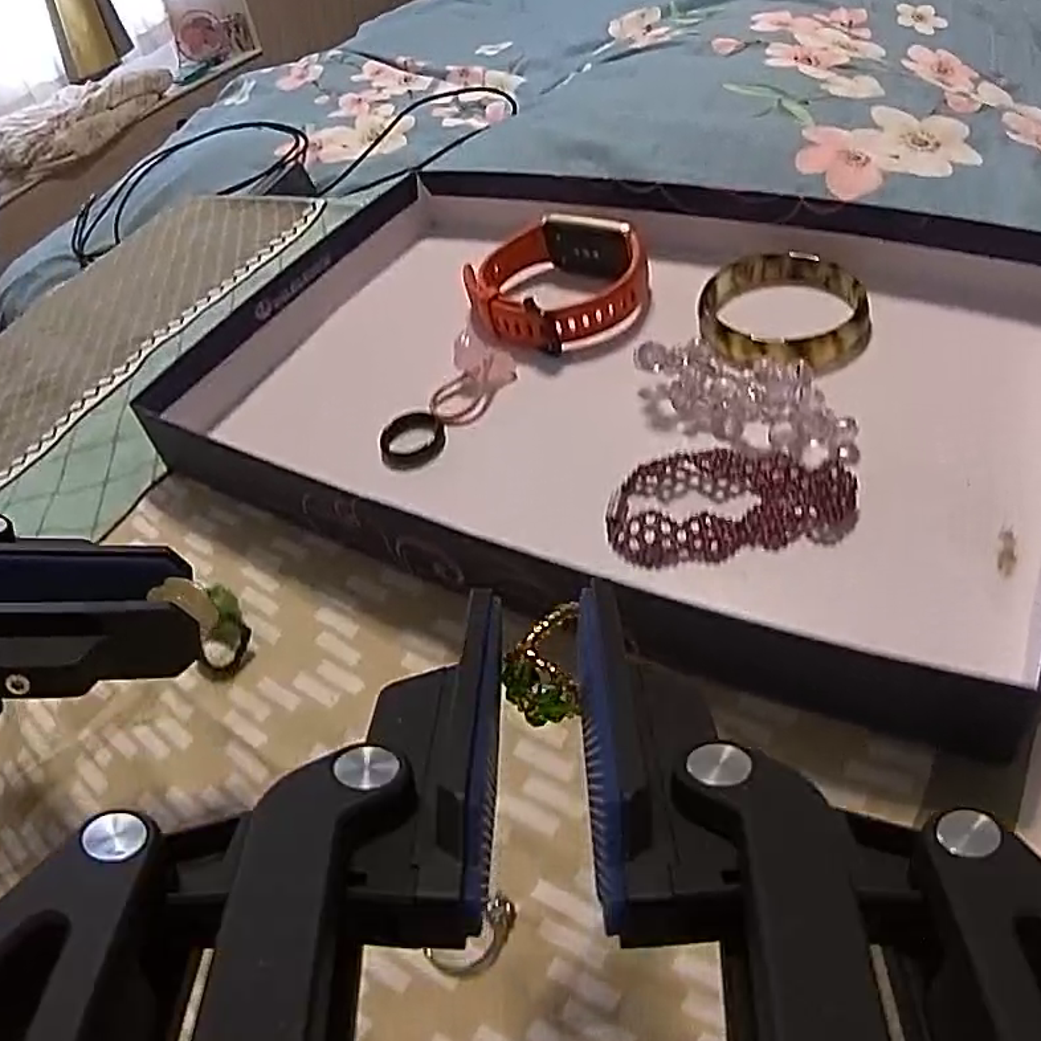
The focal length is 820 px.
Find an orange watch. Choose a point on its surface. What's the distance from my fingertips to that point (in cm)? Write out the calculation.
Where the fingertips would meet: at (540, 638), depth: about 12.9 cm
Orange watch: at (591, 247), depth: about 32.0 cm
Forward = object depth - fingertip depth = 32.0 - 12.9 = 19.1 cm
Right of the fingertips: about 2.2 cm
Down from the fingertips: about -10.3 cm
Distance = sqrt(forward^2 + right^2 + down^2) = sqrt(19.1^2 + 2.2^2 + (-10.3)^2) = 21.8 cm
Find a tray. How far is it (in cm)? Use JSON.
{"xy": [929, 623], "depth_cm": 18.2}
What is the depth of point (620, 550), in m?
0.221
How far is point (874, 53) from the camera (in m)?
0.665
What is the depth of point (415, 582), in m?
0.230
